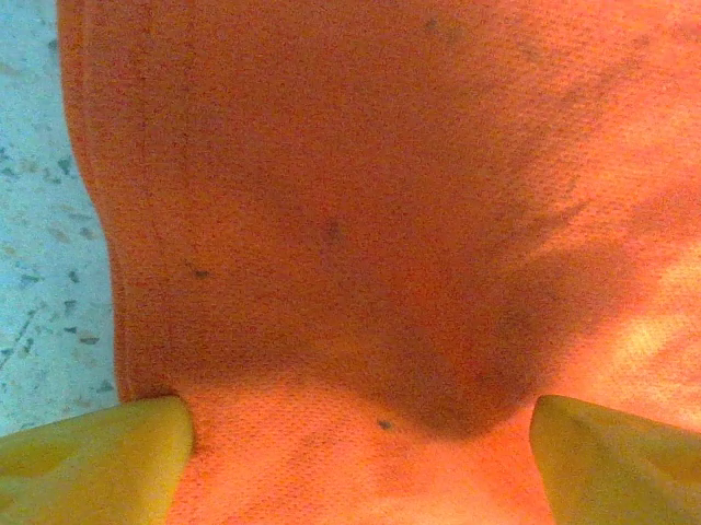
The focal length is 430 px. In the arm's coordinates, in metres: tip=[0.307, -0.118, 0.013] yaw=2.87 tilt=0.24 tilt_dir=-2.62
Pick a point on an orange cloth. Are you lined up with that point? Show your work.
Orange cloth: pixel (395, 221)
Spot straight below the gripper: (356, 417)
Offset right in the picture ≈ 0.009 m
Offset up in the picture ≈ 0.044 m
Picture right, in the arm's axes = (cos(yaw), sin(yaw)) = (cos(2.87), sin(2.87)) = (-0.963, 0.268)
Picture up, in the arm's axes = (-sin(yaw), cos(yaw)) = (-0.268, -0.963)
Move = offset right * picture right + offset up * picture up = 0.009 * (-0.963, 0.268) + 0.044 * (-0.268, -0.963) = (-0.020, -0.040) m
Target = tip + move = (0.307, -0.118) + (-0.020, -0.040) = (0.287, -0.158) m
Length of the move = sqrt((-0.020)^2 + (-0.040)^2) = 0.045 m
Lined up (within 0.02 m)? 0.045 >= 0.02, so no
